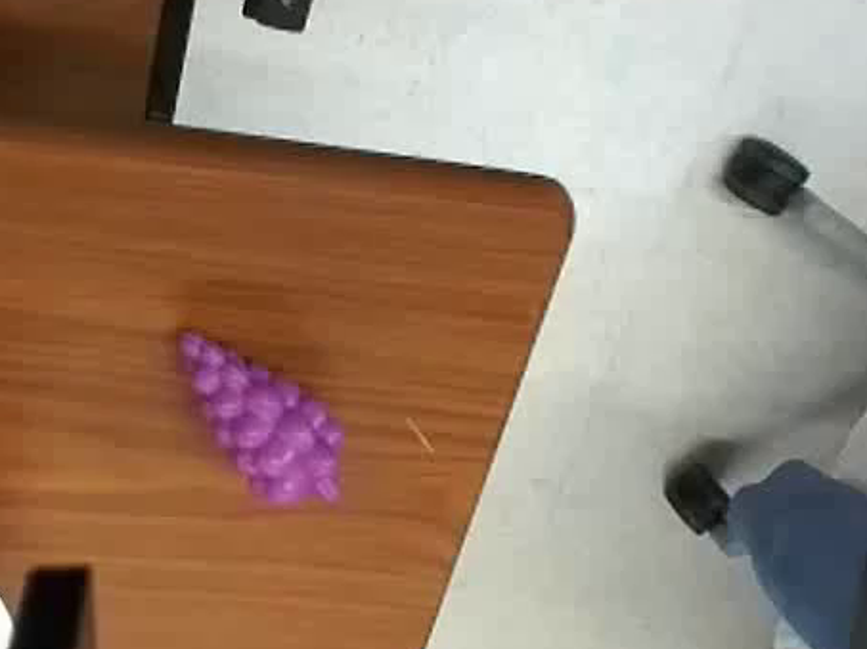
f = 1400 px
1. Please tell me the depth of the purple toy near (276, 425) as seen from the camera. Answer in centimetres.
50.3 centimetres.
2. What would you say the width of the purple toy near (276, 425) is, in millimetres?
35 millimetres.
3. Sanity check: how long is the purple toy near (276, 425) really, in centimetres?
7.6 centimetres.
